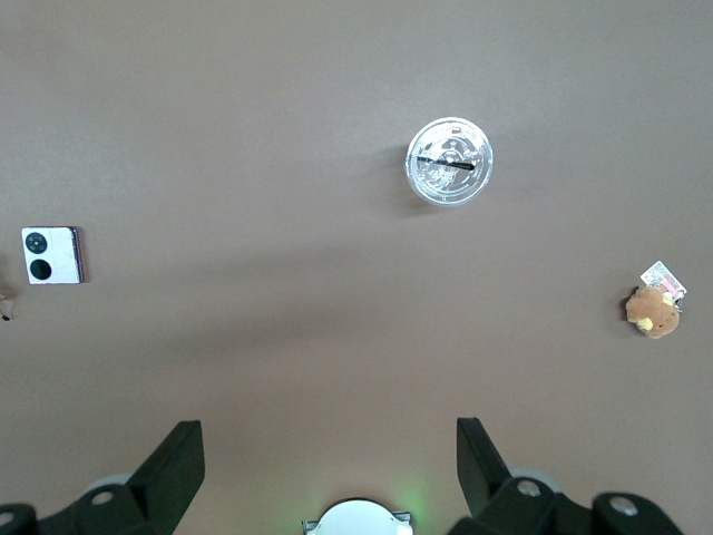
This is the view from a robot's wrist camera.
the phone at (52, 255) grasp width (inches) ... 3
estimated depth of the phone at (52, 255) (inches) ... 25
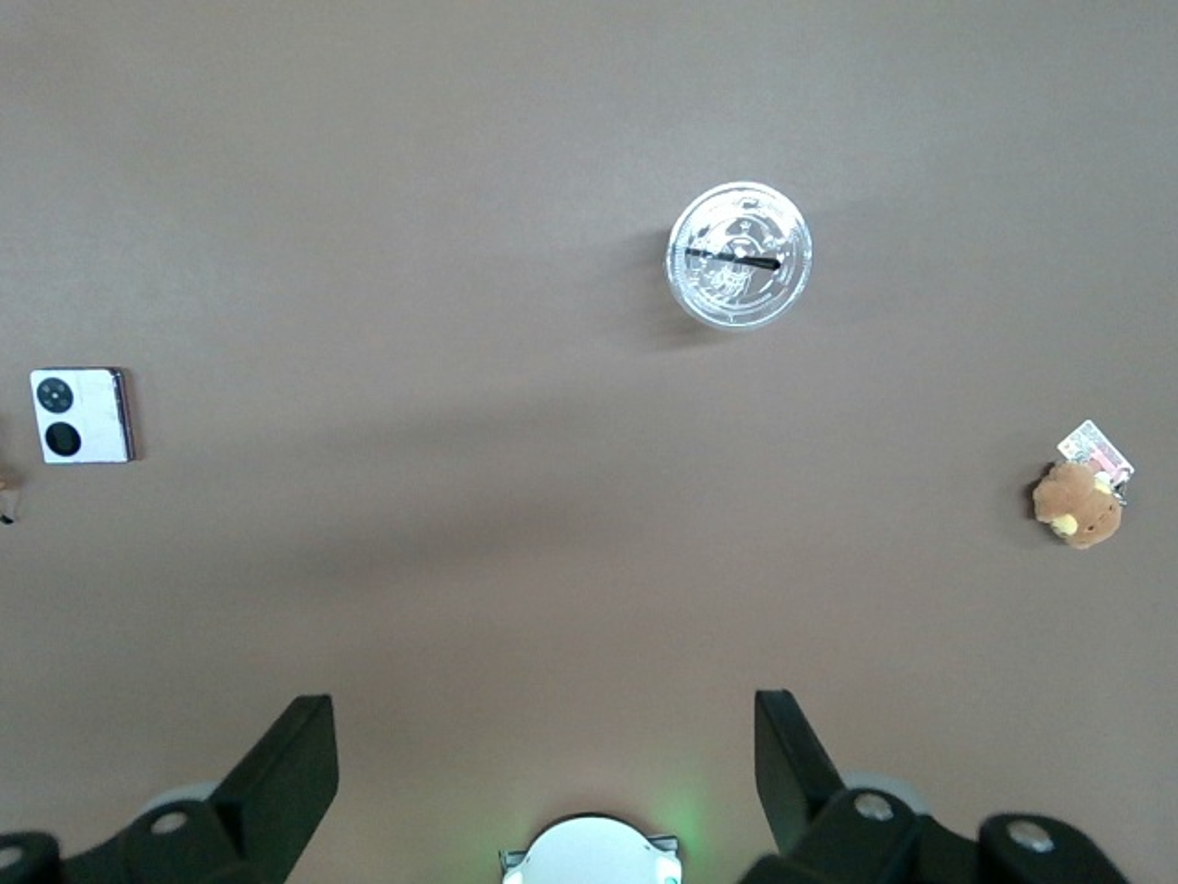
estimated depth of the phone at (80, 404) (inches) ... 25
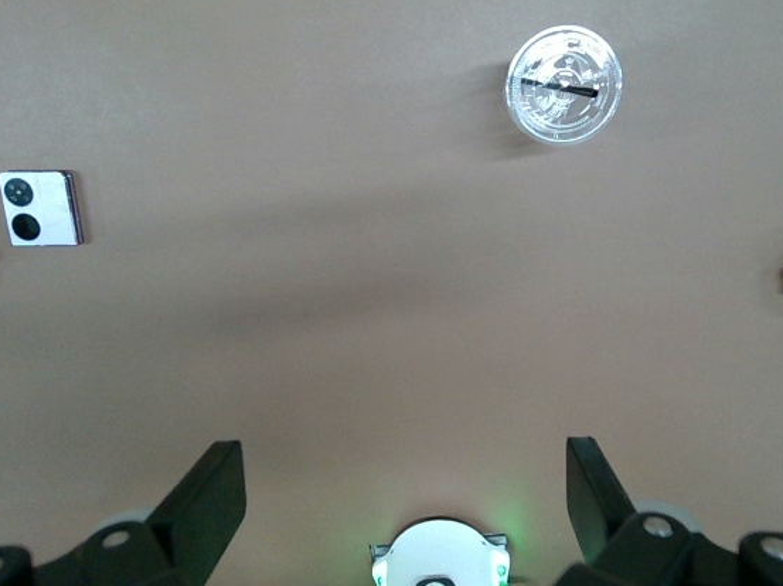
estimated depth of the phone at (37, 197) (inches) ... 24
